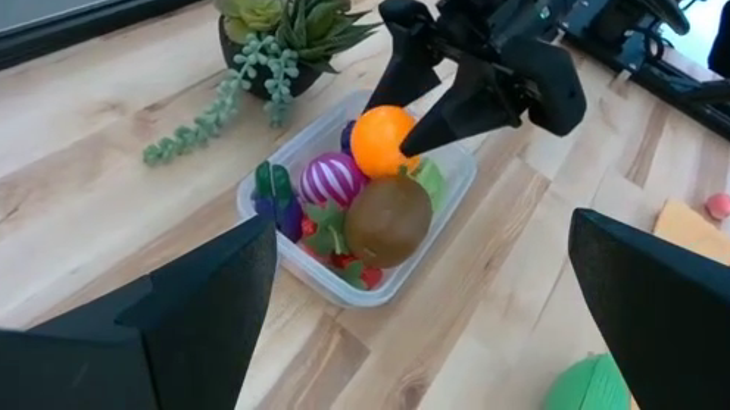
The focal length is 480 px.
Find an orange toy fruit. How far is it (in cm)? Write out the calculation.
Location: (383, 124)
Endpoints: (350, 145), (404, 139)
Size in pixels = √((404 - 350)² + (145 - 139)²) = 54 px
Real size ≈ 3.9 cm
Depth = focal length × real size / size in pixels = 480 × 3.9 / 54 = 34.7 cm
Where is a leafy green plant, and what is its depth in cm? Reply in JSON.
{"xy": [249, 3], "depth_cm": 39.9}
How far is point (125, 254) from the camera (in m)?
0.311
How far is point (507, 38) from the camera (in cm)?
31.0
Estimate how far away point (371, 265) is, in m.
0.294
